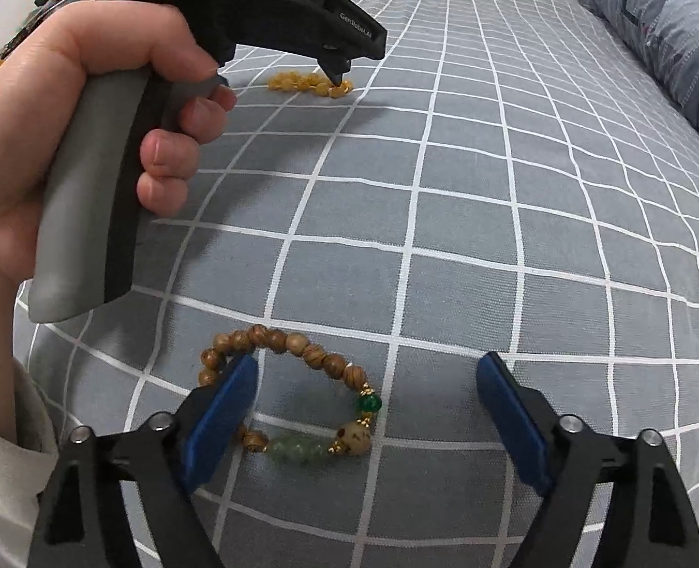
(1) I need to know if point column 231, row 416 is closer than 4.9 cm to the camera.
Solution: Nope.
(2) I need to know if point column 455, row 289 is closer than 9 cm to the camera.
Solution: Nope.
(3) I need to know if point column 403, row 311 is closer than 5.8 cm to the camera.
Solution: Nope.
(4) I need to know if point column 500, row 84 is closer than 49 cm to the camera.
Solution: Yep.
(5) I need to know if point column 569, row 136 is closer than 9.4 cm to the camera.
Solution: Nope.
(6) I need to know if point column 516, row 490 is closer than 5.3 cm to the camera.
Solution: Nope.
